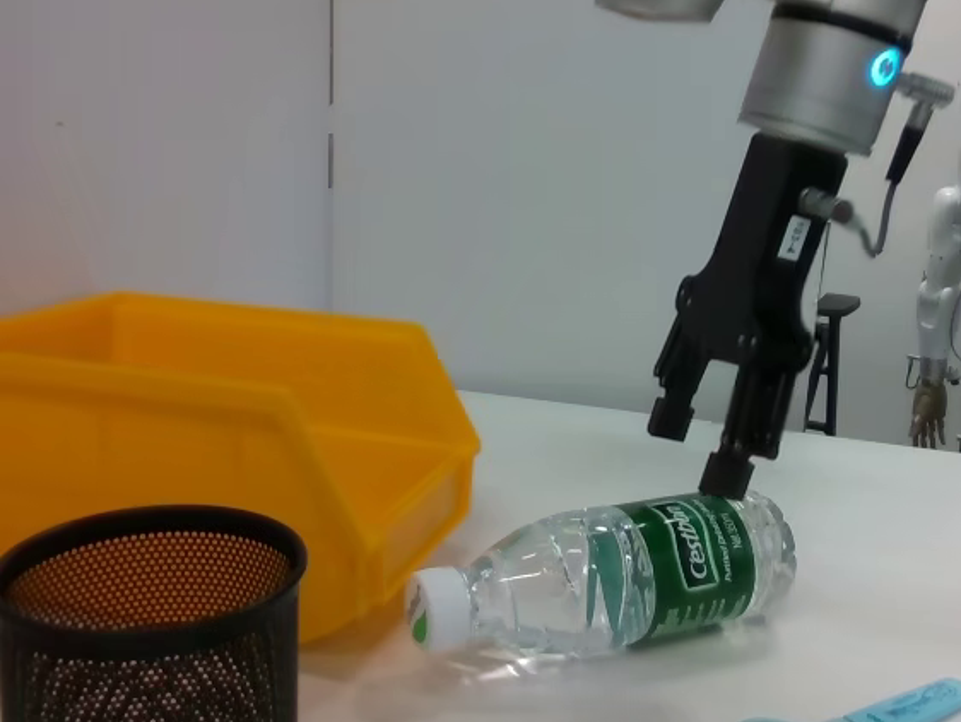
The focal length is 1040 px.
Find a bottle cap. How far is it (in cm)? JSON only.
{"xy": [438, 597], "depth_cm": 40.6}
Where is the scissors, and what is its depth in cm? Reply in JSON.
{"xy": [910, 712], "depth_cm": 40.6}
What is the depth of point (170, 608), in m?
0.325
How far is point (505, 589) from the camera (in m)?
0.419
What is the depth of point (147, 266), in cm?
61.7
